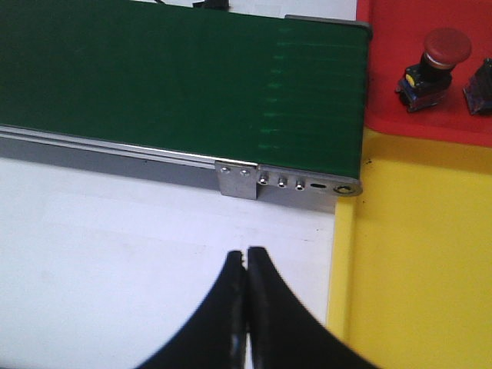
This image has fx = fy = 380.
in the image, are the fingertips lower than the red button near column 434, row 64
yes
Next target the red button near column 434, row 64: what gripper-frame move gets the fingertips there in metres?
right by 0.15, up by 0.05 and forward by 0.23
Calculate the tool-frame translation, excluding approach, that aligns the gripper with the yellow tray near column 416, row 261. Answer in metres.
right by 0.14 and down by 0.11
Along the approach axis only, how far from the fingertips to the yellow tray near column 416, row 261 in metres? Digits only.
0.18
